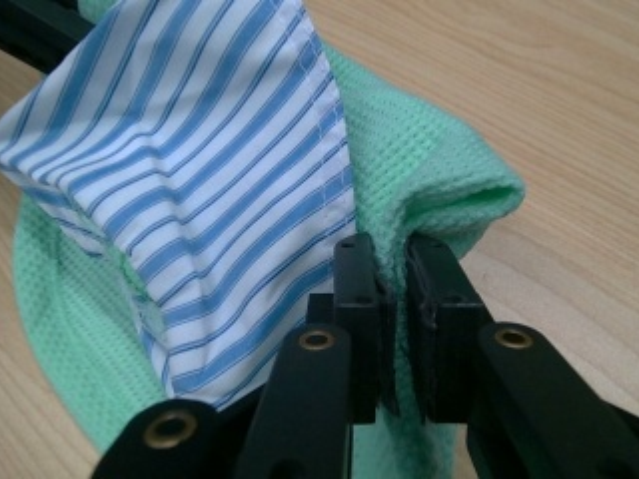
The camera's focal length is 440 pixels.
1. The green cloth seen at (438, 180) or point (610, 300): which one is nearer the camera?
Looks like the green cloth seen at (438, 180).
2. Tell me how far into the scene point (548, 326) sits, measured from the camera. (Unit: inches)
Approximately 5.3 in.
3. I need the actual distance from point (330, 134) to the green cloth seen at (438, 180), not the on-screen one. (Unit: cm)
I'd say 2.6 cm.
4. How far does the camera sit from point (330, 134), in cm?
Around 9.9 cm.
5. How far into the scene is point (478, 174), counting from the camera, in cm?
Roughly 9.2 cm from the viewpoint.
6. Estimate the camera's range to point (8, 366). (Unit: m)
Maybe 0.148 m.
